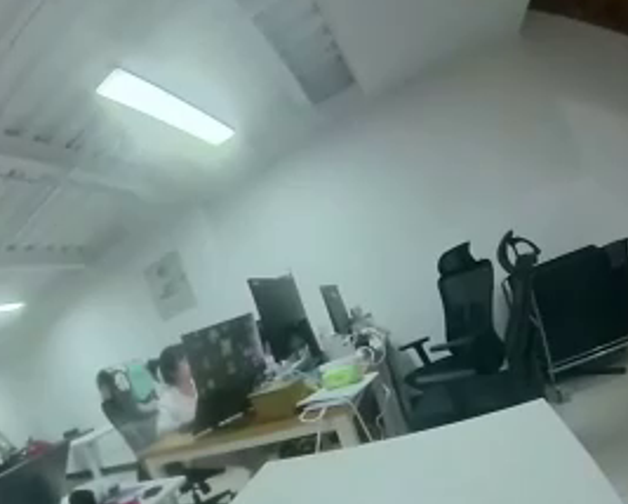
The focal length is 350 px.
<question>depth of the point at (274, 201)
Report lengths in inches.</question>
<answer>Its depth is about 150.2 in.</answer>
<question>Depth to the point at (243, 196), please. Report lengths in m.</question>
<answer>It's 3.885 m away.</answer>
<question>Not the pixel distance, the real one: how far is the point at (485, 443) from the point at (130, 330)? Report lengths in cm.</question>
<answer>It comes to 422.2 cm.</answer>
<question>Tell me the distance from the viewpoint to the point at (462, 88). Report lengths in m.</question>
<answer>Roughly 3.606 m from the viewpoint.</answer>
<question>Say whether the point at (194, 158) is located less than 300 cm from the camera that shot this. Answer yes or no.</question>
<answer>No.</answer>
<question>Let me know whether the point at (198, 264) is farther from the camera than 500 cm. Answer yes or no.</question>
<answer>No.</answer>
